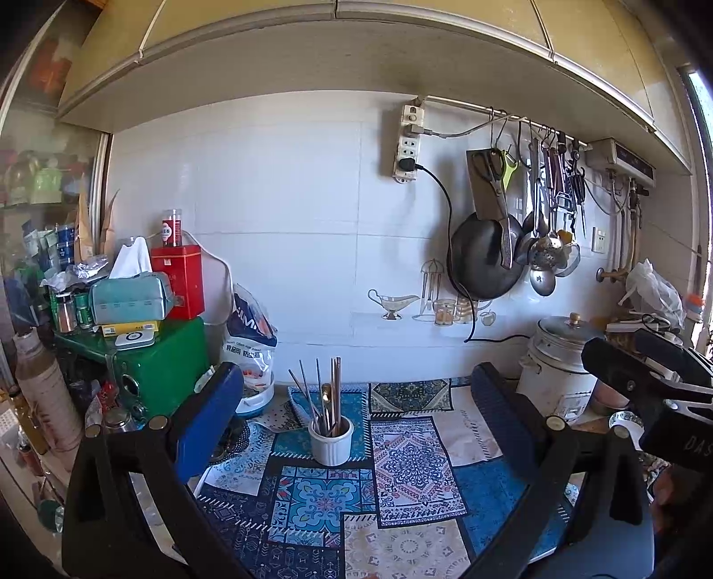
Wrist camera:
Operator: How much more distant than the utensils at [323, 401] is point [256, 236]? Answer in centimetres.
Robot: 10.7
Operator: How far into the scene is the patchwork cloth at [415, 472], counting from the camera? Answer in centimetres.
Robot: 47.8
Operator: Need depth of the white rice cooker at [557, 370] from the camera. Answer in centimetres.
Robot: 52.5
